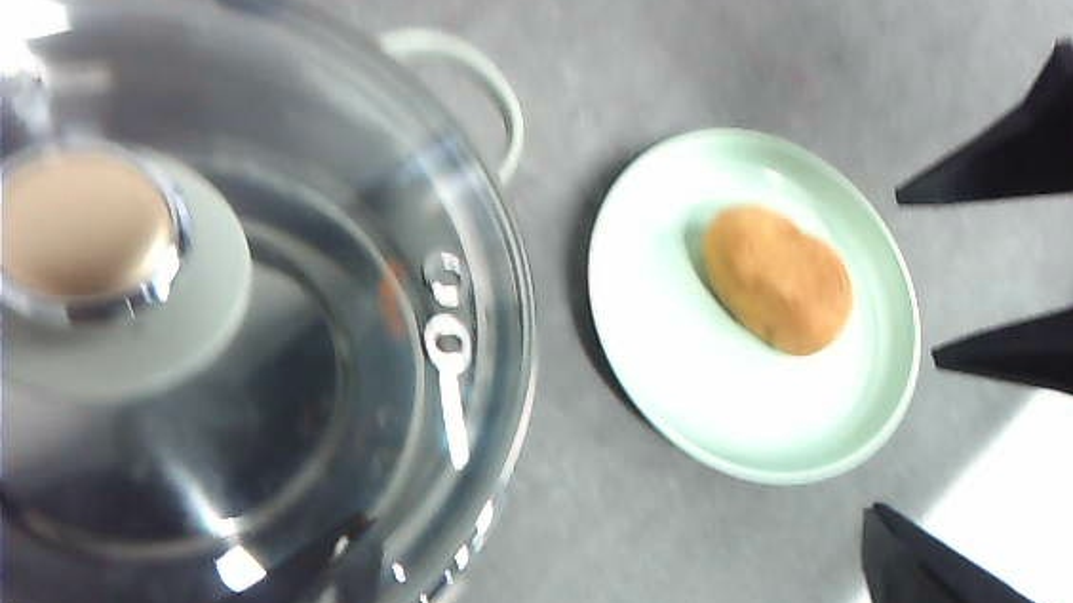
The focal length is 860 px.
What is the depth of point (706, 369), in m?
0.47
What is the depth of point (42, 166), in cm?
20.6
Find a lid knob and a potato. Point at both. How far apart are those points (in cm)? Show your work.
Lid knob: at (96, 225), depth ≈ 20.6 cm
Potato: at (780, 278), depth ≈ 46.0 cm
Gap across the image ≈ 20.6 cm
Depth gap = 46.0 - 20.6 = 25.4 cm
Straight-line distance = √(gap across the image² + depth gap²) = √(20.6² + 25.4²) = 32.7 cm
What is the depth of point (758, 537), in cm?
45.3
